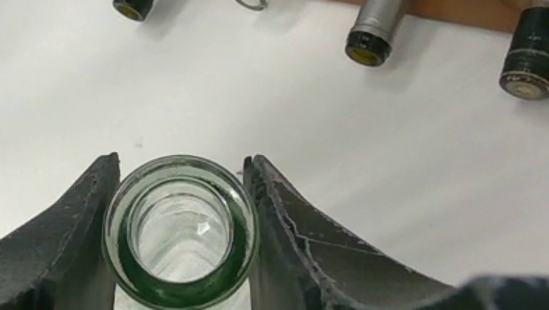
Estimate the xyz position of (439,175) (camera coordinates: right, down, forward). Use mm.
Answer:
(97, 11, 382)

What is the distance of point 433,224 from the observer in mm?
370

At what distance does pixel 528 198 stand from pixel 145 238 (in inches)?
11.70

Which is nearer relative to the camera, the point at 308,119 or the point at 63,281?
the point at 63,281

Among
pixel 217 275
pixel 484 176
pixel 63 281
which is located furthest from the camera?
pixel 484 176

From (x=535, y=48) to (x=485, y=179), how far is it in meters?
0.080

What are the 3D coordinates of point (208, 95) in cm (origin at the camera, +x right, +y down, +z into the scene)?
(-5.0, -4.4, 44.7)

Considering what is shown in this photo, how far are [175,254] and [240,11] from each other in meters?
0.379

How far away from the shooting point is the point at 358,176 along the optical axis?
393 millimetres

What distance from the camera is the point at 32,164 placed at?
456 mm

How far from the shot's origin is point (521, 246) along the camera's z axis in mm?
354

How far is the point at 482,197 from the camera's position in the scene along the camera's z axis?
0.370 m

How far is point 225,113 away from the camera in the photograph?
43.5 cm

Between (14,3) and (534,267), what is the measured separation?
0.481 metres

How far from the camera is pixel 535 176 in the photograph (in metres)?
0.370

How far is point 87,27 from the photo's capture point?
509mm

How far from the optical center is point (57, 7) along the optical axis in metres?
0.530

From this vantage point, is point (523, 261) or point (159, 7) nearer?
point (523, 261)

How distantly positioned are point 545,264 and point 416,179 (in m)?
0.080

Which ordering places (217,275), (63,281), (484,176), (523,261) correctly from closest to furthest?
1. (63,281)
2. (217,275)
3. (523,261)
4. (484,176)

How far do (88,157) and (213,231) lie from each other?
34.9 centimetres

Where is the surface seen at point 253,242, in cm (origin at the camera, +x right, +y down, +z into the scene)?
(-0.4, 1.6, 11.5)

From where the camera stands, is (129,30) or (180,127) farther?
(129,30)
